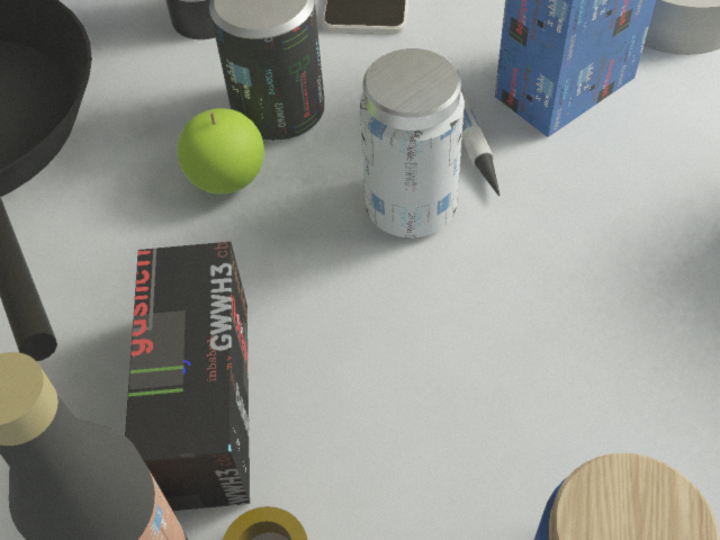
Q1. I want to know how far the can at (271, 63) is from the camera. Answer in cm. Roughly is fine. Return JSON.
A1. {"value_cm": 65}

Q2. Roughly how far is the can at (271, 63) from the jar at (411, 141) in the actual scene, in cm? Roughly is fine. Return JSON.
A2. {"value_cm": 14}

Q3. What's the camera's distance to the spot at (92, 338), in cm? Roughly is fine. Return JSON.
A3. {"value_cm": 62}

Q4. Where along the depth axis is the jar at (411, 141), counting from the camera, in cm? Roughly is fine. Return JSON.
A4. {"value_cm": 57}

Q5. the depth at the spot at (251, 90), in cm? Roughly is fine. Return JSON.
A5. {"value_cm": 67}

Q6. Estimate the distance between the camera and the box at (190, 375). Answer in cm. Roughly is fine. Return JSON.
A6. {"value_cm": 52}

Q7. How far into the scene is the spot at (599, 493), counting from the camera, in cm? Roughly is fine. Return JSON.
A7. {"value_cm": 44}

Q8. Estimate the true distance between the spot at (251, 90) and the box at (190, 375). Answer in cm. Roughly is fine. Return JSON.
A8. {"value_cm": 24}

